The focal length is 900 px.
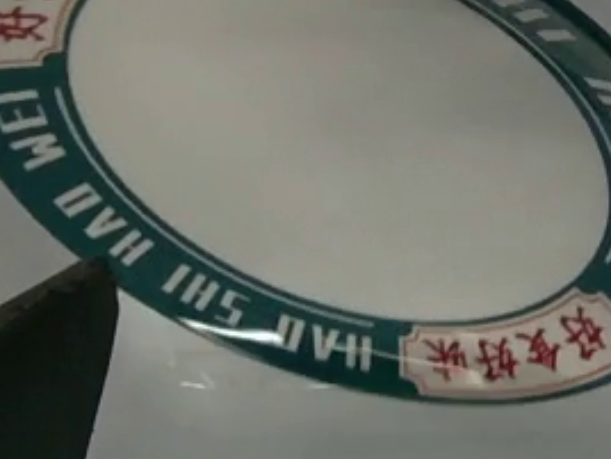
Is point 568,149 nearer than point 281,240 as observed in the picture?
Yes

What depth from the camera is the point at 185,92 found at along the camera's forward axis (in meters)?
0.262

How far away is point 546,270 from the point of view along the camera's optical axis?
10.08 inches

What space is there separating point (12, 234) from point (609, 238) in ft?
0.599

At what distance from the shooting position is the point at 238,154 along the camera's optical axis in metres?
0.272

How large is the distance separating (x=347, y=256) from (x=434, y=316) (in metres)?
0.032

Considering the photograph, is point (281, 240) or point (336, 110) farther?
point (281, 240)

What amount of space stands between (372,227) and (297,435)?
0.306ft

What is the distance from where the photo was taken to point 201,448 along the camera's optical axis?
328 millimetres

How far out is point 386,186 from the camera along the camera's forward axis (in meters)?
0.264

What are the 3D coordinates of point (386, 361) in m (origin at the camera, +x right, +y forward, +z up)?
(0.026, 0.284, -0.041)

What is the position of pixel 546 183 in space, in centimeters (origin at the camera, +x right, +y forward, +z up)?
(6.7, 24.5, 1.3)

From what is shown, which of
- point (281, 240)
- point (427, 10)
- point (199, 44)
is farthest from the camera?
point (281, 240)

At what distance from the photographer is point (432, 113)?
0.815 feet

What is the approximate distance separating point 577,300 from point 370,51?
0.093m

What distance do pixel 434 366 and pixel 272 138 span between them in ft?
0.281

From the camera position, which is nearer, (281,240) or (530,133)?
(530,133)

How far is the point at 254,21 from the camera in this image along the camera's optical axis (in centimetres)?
24.9

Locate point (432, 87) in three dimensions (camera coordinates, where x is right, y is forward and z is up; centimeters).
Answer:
(3.5, 24.5, 3.9)

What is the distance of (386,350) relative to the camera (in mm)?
283

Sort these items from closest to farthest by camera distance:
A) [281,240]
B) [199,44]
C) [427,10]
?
1. [427,10]
2. [199,44]
3. [281,240]

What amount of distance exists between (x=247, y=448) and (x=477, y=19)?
17.8 centimetres

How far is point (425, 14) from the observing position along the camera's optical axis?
9.24 inches
